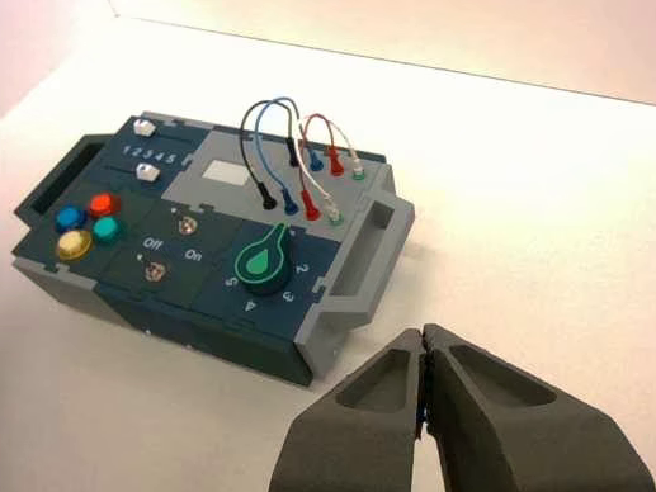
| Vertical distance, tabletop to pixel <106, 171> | 9.1 centimeters |
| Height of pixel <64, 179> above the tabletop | 8.4 centimeters |
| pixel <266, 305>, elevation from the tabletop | 8.8 centimeters |
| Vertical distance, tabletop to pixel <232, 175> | 8.9 centimeters |
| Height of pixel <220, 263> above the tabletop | 9.0 centimeters |
